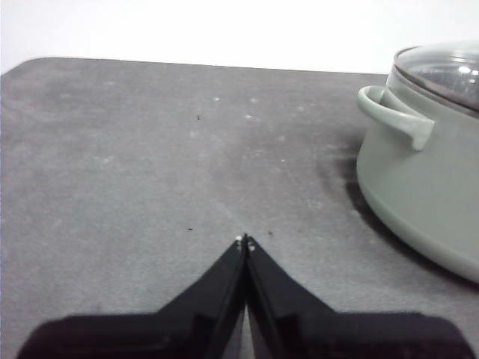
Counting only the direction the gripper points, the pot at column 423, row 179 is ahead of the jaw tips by 13 cm.
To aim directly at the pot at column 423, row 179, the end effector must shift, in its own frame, down.
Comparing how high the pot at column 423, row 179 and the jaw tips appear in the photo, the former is higher.
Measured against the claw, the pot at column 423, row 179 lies right.
